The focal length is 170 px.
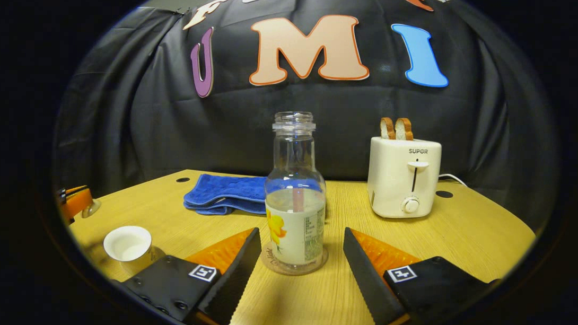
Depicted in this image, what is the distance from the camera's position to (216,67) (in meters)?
0.513

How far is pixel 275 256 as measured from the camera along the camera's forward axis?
0.550ft

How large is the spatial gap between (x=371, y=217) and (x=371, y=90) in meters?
0.370

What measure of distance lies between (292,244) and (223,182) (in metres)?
0.359

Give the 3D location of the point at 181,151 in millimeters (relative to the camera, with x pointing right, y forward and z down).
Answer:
(-509, 690, -53)

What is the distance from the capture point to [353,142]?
0.457 m

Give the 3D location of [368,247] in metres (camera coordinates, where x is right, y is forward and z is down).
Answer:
(0.056, 0.101, 0.072)

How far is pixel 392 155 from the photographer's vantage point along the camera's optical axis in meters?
0.238

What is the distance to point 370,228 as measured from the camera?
0.244 metres

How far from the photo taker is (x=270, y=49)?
43.4 centimetres

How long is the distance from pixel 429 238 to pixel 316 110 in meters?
0.442

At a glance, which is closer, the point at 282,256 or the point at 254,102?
the point at 282,256

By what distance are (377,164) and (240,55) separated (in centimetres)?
58.1

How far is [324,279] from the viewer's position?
0.149 m

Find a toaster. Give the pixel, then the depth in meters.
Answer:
[404, 184], 0.232 meters

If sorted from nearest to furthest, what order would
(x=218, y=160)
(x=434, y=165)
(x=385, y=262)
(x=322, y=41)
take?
(x=385, y=262)
(x=434, y=165)
(x=322, y=41)
(x=218, y=160)

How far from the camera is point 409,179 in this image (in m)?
0.227

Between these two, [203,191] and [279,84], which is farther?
[279,84]

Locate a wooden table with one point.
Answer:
(475,234)
